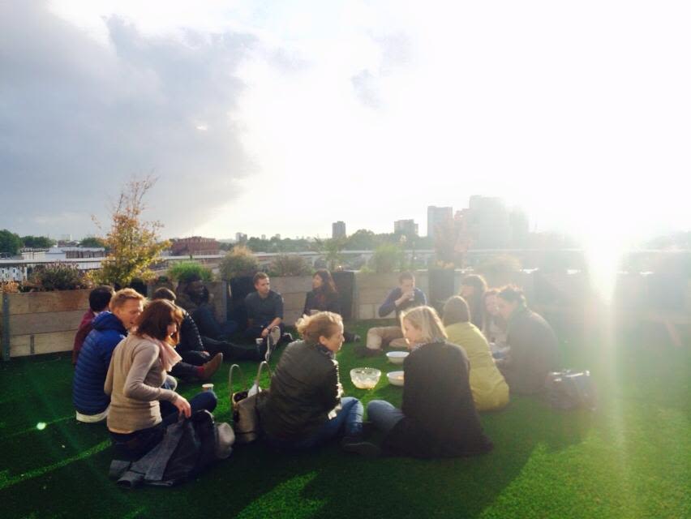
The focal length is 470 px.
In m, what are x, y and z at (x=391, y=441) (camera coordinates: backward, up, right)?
(-3.41, -1.31, 0.33)

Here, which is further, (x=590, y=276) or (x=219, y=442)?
(x=590, y=276)

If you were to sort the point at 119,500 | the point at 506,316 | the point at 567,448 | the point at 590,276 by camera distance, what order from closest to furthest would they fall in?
1. the point at 119,500
2. the point at 567,448
3. the point at 506,316
4. the point at 590,276

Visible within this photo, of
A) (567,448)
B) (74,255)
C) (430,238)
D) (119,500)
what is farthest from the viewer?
(430,238)

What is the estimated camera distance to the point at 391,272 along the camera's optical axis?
31.7 ft

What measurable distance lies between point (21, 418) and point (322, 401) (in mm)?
3077

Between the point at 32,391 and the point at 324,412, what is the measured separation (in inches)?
149

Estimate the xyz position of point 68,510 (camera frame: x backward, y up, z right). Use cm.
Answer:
(-286, -151, -167)

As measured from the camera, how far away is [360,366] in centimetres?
602

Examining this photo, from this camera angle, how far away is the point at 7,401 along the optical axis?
4.93 metres

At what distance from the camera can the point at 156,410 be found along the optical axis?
11.0ft

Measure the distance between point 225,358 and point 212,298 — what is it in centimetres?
187

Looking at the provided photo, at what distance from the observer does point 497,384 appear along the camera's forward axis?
414 centimetres

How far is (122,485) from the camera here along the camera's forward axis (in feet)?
10.1

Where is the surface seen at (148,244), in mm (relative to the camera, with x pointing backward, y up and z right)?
(-7777, 246, -3224)

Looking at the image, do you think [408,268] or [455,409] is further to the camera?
[408,268]

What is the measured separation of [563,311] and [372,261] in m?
3.65

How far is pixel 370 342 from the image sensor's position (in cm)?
660

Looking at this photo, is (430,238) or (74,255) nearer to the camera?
(74,255)

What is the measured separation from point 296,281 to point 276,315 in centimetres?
158

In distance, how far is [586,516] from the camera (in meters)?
2.69

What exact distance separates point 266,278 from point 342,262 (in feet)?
10.6

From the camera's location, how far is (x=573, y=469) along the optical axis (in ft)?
10.6
